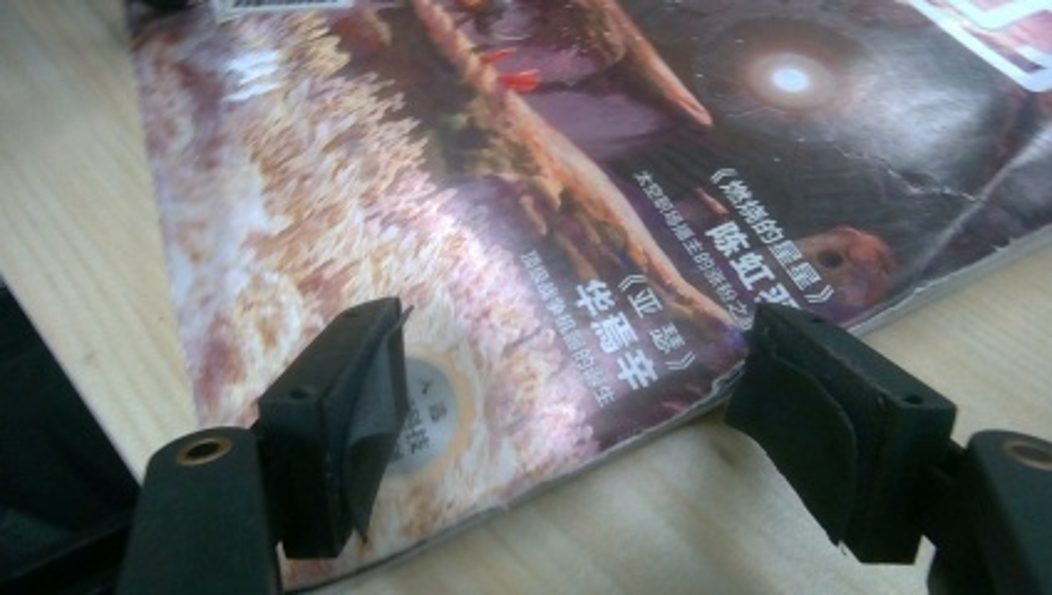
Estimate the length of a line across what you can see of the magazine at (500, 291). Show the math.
Actual size ≈ 17.2 cm
Endpoints: (175, 295), (952, 286)
Size in pixels = √((952 − 175)² + (295 − 286)²) = 777 px
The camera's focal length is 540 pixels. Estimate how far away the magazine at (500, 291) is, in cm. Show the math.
Depth = focal length × actual size / size in pixels = 540 × 17.2 / 777 = 12.0 cm
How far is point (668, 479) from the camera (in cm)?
10.3
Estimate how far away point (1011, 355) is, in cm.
11.4
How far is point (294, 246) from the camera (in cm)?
10.9
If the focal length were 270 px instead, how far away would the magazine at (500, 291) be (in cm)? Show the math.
Depth = focal length × actual size / size in pixels = 270 × 17.2 / 777 = 6.0 cm
